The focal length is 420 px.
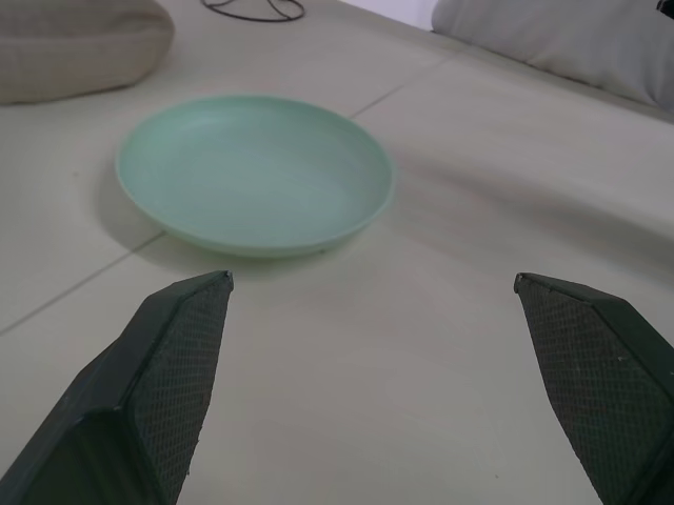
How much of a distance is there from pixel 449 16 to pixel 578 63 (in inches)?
8.07

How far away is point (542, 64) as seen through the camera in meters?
0.612

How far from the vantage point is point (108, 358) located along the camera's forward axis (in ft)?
0.208

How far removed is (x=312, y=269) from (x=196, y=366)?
0.178m

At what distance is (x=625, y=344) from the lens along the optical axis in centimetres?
6.6

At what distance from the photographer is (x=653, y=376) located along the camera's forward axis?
0.198ft

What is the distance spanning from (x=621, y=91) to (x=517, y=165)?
1.066 feet

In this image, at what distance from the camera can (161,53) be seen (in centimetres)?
40.8

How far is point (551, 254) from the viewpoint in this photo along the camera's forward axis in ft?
0.998

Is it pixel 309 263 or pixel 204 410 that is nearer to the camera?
pixel 204 410

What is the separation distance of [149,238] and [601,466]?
0.247 m

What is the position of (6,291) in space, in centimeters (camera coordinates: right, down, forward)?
(-17.2, 2.0, 21.3)

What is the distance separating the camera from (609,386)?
69 millimetres

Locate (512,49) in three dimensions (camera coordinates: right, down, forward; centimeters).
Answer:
(26.3, -31.0, 62.4)

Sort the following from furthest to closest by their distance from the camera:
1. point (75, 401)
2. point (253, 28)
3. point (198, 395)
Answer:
point (253, 28) > point (198, 395) > point (75, 401)

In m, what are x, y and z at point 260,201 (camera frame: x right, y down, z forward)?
(-0.053, -0.036, 0.288)

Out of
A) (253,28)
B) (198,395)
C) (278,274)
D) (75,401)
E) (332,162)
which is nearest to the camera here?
(75,401)

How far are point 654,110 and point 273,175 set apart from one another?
0.569 metres

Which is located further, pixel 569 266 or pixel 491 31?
pixel 491 31

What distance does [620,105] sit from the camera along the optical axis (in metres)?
0.566

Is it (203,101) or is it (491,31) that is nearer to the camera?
(203,101)

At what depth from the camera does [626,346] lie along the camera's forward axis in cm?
6.6

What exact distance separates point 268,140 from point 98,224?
14.7cm
